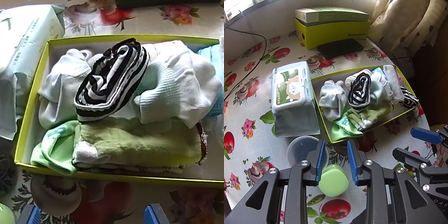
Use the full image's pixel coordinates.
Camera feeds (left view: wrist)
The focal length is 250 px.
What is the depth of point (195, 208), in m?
0.21
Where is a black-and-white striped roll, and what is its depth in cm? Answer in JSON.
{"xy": [111, 78], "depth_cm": 19.2}
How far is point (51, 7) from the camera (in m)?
0.27
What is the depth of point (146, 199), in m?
0.22
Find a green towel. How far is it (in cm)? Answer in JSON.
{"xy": [132, 143], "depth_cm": 19.2}
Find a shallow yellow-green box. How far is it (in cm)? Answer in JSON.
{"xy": [31, 108], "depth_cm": 24.8}
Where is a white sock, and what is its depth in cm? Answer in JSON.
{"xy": [181, 89], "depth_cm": 18.1}
